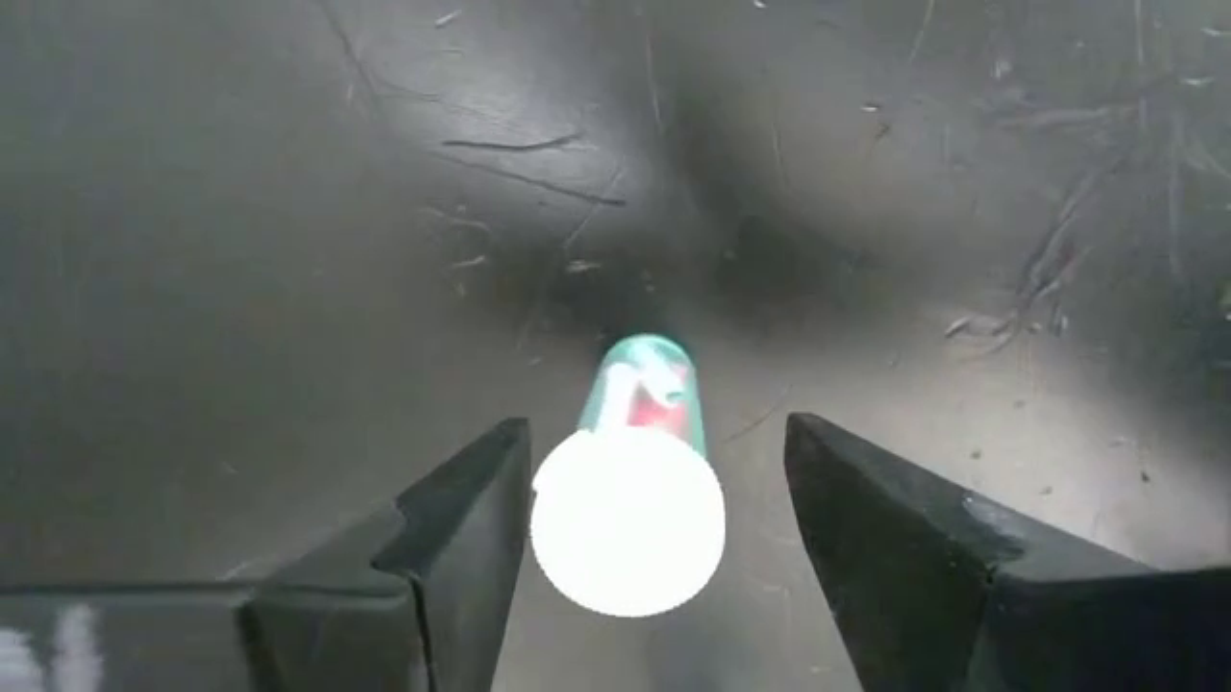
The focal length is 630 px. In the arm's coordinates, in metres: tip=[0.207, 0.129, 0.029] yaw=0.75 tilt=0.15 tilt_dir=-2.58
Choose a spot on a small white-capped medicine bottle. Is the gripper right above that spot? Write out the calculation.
Small white-capped medicine bottle: pixel (629, 504)
Going straight down, the gripper lands at: (672, 447)
Offset right in the image ≈ -0.006 m
Offset up in the image ≈ 0.000 m
Image right, in the arm's axes = (cos(yaw), sin(yaw)) = (cos(0.75), sin(0.75)) = (0.732, 0.682)
Image up, in the arm's axes = (-sin(yaw), cos(yaw)) = (-0.682, 0.732)
Move = offset right × image right + offset up × image up = -0.006 × (0.732, 0.682) + 0.000 × (-0.682, 0.732) = (-0.004, -0.004) m
Target = tip + move = (0.207, 0.129) + (-0.004, -0.004) = (0.203, 0.125) m
Length of the move = √((-0.004)² + (-0.004)²) = 0.006 m
Lined up (within 0.02 m)? 0.006 < 0.02, so yes
